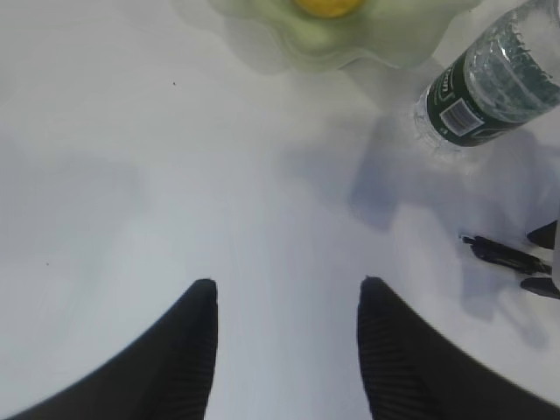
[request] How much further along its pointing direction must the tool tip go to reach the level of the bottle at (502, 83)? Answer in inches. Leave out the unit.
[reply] 5.7
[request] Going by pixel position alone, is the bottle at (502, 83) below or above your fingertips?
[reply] above
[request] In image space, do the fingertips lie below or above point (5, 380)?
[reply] above
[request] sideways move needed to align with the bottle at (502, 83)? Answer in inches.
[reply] 4.7 to the right
